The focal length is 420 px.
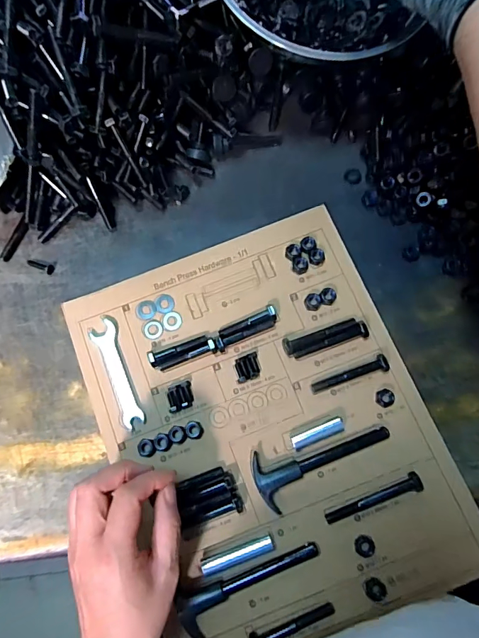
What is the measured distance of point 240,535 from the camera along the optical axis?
385 millimetres

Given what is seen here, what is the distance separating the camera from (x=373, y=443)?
1.275 feet

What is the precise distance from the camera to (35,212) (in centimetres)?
46.0

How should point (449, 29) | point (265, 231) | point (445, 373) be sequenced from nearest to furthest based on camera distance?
point (449, 29)
point (445, 373)
point (265, 231)

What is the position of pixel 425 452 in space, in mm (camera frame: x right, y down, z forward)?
(173, 124, 397)

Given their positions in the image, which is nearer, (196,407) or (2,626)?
(196,407)

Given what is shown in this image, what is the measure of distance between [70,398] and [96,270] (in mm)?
139

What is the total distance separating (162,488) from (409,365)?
260mm

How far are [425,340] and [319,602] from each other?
0.262 m

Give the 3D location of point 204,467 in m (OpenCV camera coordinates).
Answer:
(-0.034, 0.142, 0.401)

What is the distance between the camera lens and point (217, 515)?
1.273 feet

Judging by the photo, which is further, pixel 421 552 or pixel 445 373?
pixel 445 373

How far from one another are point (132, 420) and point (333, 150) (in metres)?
0.367

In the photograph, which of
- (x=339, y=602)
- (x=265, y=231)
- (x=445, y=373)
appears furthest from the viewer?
(x=265, y=231)

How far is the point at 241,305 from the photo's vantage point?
0.444m

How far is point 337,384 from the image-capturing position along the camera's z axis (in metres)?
0.416

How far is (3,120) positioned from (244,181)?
9.67 inches

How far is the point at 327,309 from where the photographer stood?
17.12 inches

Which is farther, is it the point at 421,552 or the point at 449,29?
the point at 421,552

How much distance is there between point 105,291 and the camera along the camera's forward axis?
17.79 inches

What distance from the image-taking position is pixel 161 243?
0.463 meters

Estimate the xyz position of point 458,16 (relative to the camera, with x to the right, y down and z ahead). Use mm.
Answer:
(154, -213, 309)

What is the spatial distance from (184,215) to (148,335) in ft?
0.464
